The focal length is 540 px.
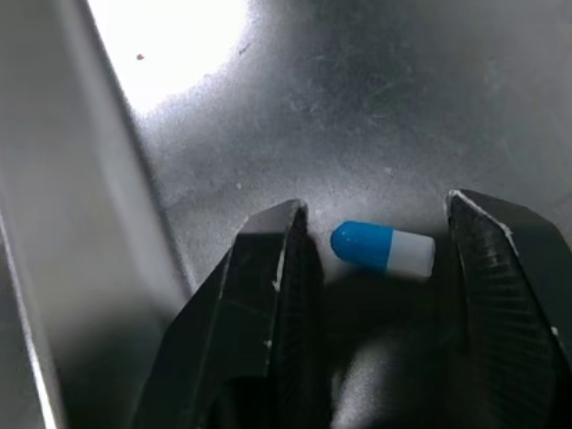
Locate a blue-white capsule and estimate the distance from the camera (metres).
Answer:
(382, 245), 0.101 metres

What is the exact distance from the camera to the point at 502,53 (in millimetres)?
109

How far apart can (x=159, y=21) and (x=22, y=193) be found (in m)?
0.049

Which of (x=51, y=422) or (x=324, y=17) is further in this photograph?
(x=324, y=17)

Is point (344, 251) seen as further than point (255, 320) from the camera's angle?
Yes

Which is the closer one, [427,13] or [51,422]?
[51,422]

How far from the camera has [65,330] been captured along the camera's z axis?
0.090 m

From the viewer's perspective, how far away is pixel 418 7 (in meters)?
0.114

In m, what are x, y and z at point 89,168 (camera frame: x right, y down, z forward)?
(-0.038, -0.009, 0.107)

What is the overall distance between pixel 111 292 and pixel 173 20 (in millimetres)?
61

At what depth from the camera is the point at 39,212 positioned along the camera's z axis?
0.316 feet

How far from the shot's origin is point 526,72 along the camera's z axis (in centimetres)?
10.8

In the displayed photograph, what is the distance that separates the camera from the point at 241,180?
0.109 metres

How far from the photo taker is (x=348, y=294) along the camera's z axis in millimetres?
103

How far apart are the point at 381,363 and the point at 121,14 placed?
0.305 feet

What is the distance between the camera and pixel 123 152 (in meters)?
0.111

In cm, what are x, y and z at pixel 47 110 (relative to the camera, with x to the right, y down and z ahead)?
(-4.6, -2.0, 10.7)
